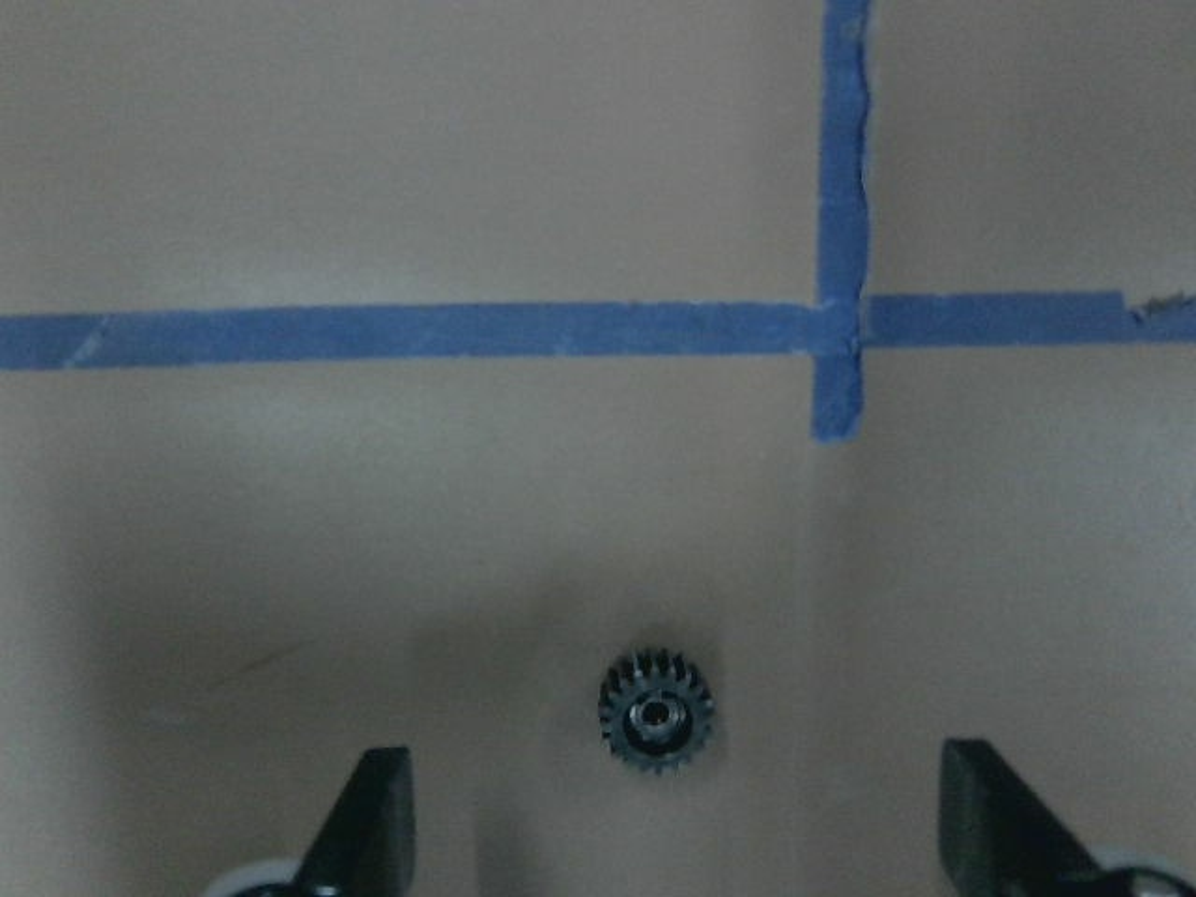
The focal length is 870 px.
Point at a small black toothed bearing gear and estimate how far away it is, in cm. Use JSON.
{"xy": [654, 701], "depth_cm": 16.7}
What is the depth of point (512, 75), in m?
0.157
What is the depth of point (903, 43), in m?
0.158
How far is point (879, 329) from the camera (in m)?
0.165
